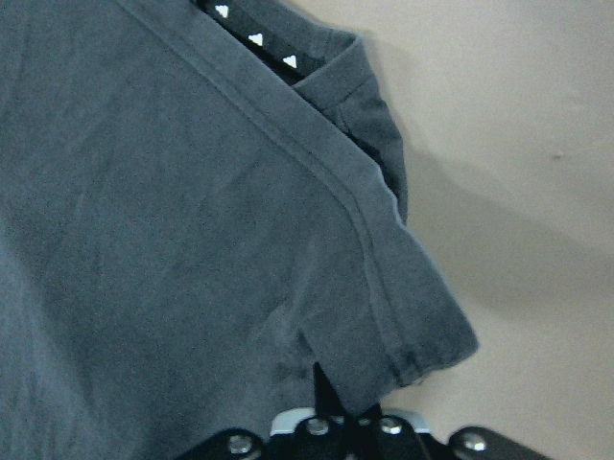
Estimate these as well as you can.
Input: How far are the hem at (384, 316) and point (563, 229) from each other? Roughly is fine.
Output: 99 mm
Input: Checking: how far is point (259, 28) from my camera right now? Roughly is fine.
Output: 225 mm
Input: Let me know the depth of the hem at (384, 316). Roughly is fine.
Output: 153 mm
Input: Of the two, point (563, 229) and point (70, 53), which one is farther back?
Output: point (70, 53)
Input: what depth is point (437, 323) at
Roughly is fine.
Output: 145 mm
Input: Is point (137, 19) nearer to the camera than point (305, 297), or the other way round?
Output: point (305, 297)
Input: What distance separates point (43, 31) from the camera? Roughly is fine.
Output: 250 mm
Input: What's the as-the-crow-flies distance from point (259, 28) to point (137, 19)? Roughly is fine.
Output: 70 mm
